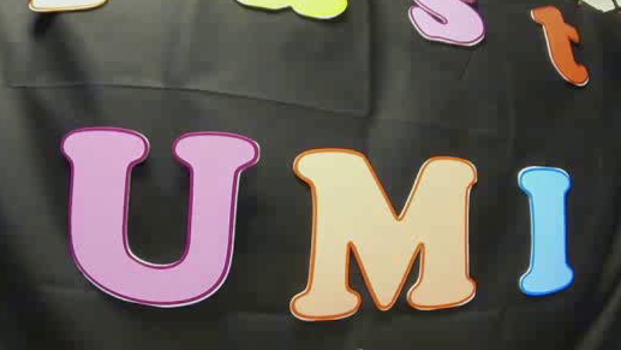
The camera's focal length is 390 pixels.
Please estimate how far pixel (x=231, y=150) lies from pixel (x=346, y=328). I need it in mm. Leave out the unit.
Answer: 352
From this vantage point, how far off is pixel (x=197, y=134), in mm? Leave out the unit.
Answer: 518
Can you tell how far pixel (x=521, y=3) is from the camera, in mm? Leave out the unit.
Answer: 747
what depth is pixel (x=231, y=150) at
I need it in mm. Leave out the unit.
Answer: 521
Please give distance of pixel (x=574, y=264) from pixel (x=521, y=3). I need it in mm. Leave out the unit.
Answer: 680
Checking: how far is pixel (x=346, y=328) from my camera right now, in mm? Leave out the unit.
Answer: 550
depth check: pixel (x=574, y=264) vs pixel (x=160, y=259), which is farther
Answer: pixel (x=574, y=264)
